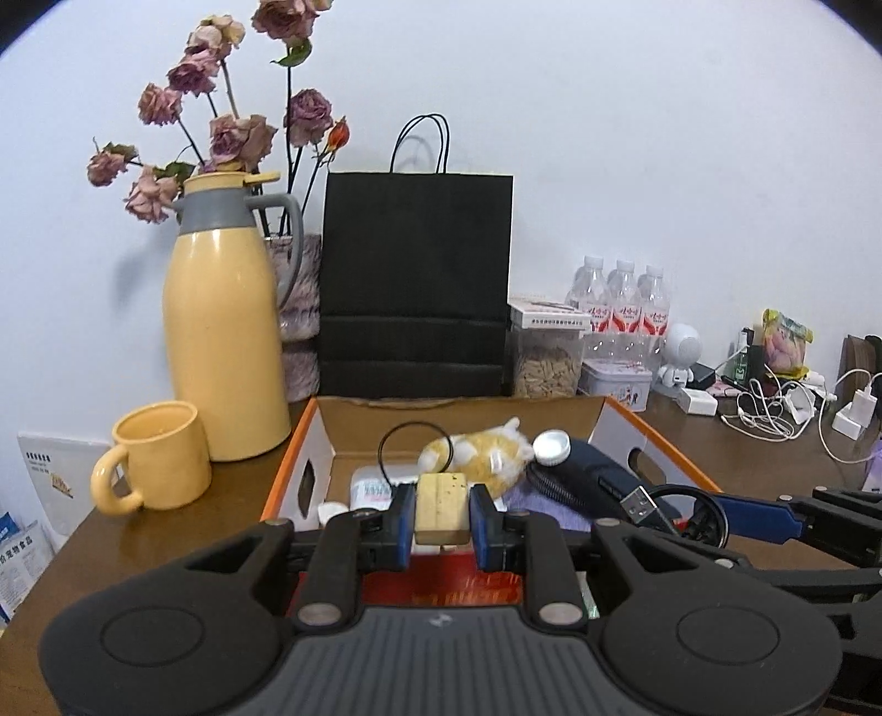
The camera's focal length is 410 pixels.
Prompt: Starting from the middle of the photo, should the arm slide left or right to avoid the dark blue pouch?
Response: Left

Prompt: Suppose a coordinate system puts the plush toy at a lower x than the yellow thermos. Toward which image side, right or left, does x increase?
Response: Left

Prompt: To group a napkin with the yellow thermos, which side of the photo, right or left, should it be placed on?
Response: Left

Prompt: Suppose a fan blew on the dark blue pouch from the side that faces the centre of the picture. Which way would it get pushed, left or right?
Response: Right

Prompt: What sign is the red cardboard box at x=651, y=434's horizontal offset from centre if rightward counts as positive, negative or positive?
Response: Positive

